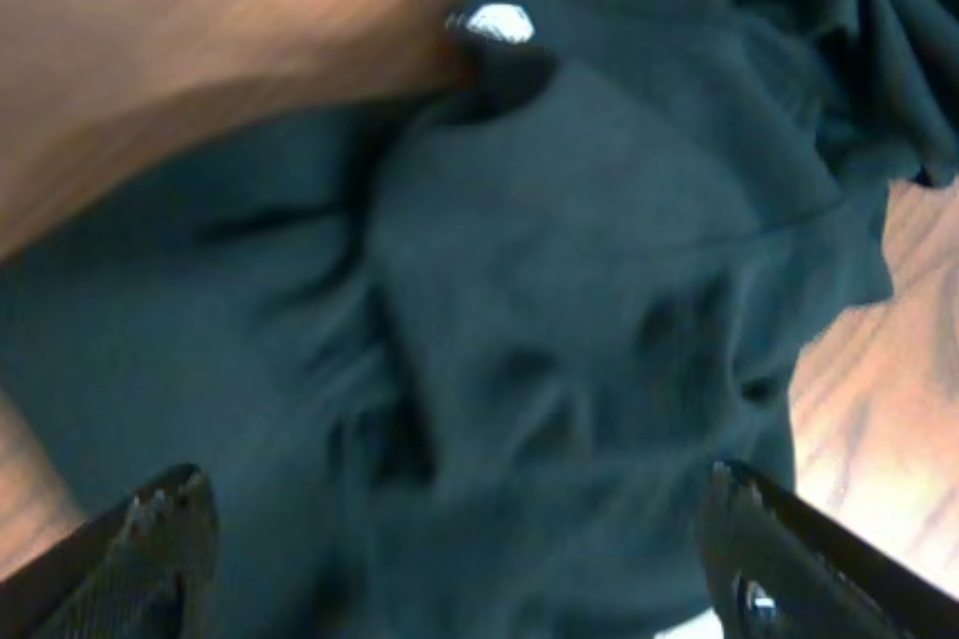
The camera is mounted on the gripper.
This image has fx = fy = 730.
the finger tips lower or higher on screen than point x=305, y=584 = higher
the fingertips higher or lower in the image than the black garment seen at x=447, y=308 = lower
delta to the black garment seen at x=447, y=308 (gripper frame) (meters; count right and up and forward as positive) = -0.003, -0.047, 0.127
